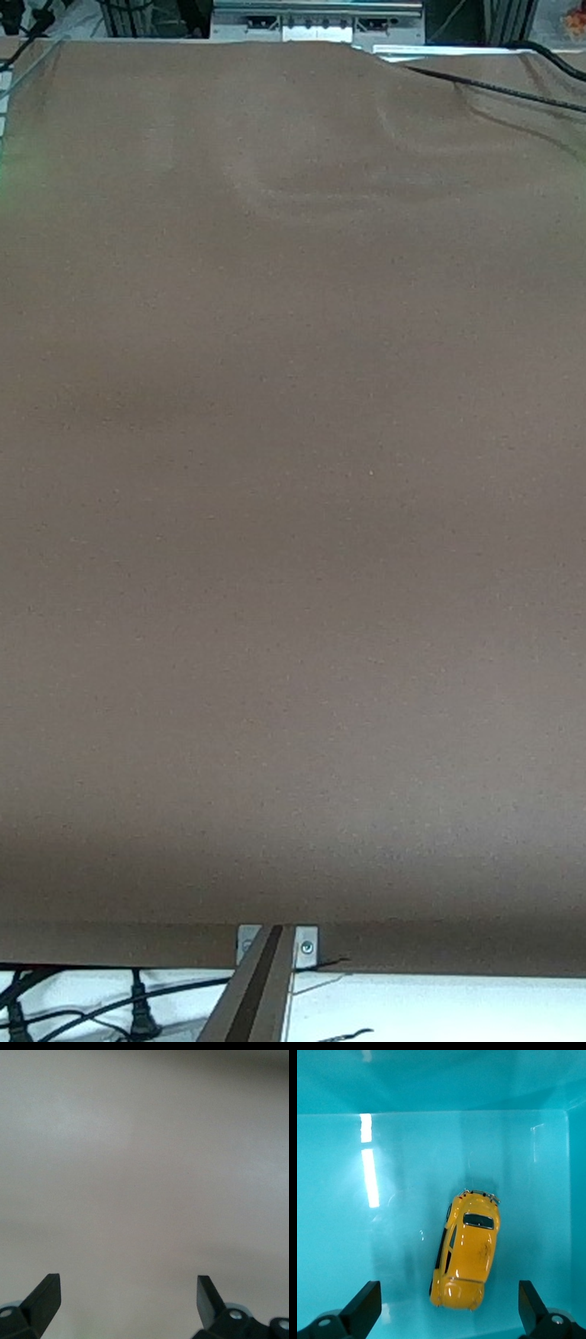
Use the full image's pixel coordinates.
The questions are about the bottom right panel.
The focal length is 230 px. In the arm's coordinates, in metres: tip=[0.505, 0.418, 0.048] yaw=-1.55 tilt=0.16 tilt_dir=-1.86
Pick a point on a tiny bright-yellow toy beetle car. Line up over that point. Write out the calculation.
Tiny bright-yellow toy beetle car: at (466, 1251)
Where the gripper would land: (449, 1278)
Offset right in the image ≈ 0.013 m
Offset up in the image ≈ 0.020 m
Image right, in the arm's axes = (cos(yaw), sin(yaw)) = (cos(-1.55), sin(-1.55)) = (0.021, -1.000)
Image up, in the arm's axes = (-sin(yaw), cos(yaw)) = (1.000, 0.021)
Move = offset right × image right + offset up × image up = 0.013 × (0.021, -1.000) + 0.020 × (1.000, 0.021) = (0.020, -0.013) m
Target = tip + move = (0.505, 0.418) + (0.020, -0.013) = (0.525, 0.405) m
Distance to move = √(0.020² + (-0.013)²) = 0.024 m
Lined up already (within 0.02 m)? 0.024 ≥ 0.02, so no
